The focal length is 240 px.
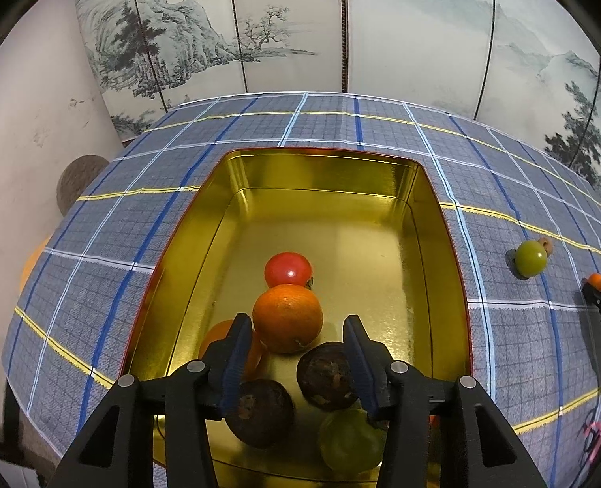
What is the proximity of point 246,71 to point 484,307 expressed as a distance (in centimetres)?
114.7

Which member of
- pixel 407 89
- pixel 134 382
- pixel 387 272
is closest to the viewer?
pixel 134 382

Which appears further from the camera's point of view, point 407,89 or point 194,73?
point 194,73

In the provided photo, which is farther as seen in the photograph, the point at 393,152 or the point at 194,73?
the point at 194,73

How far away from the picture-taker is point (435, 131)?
337 millimetres

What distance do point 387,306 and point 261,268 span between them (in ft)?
0.322

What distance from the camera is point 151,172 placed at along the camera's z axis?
0.293 metres

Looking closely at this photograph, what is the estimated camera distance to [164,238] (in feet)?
0.688

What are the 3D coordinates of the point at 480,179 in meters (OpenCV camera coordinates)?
(0.243, -0.090, 0.253)

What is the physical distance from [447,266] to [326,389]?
10.2cm

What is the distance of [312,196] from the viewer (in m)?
0.229

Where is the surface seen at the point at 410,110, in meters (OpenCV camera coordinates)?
(0.220, -0.270, 0.396)

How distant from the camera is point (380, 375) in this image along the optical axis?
0.070 m

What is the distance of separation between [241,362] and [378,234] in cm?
15.5

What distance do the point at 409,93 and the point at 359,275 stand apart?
31.69 inches

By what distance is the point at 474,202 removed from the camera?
225mm

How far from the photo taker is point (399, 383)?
64mm

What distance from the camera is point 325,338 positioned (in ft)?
0.487

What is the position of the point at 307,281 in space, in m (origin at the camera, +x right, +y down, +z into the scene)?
(0.004, 0.024, 0.154)

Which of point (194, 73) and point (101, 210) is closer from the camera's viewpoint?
point (101, 210)

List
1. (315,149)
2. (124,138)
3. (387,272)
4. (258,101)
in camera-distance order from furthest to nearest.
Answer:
(124,138)
(258,101)
(315,149)
(387,272)

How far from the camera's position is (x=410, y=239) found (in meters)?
0.195

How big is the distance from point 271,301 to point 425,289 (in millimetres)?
117
